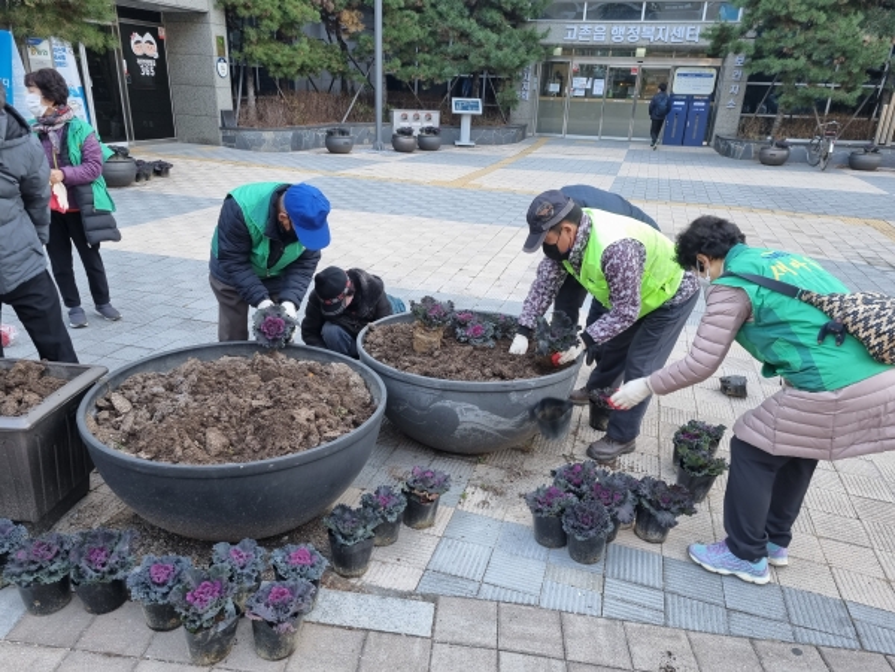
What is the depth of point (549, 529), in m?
2.648
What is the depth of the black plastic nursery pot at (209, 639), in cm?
202.5
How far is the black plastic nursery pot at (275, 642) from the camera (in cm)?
205.5
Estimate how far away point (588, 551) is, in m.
2.559
